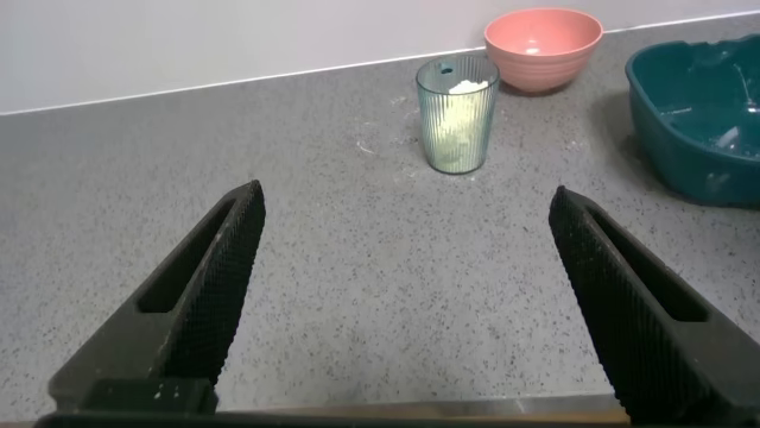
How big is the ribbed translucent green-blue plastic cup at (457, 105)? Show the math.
Real size ≈ 12.8 cm
Edge pixels: (457, 56), (457, 172)
Apparent size = 172 - 56 = 116 px
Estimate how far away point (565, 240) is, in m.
0.11
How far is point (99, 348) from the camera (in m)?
0.07
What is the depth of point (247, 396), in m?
0.30
